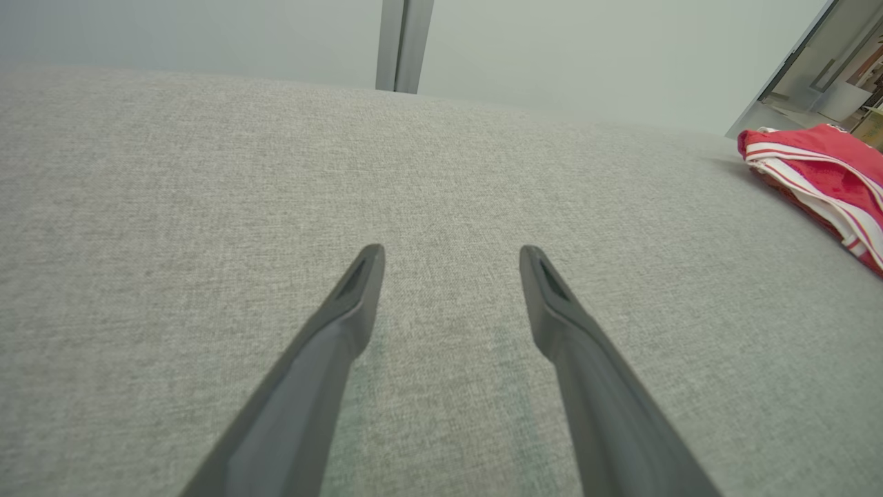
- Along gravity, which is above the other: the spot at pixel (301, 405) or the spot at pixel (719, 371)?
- The spot at pixel (301, 405)
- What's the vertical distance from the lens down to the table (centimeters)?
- 11.0 centimetres
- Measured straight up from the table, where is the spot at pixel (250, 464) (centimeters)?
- 4.2 centimetres
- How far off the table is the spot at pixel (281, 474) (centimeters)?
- 4.0 centimetres
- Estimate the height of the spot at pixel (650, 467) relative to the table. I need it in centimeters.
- 5.7 centimetres
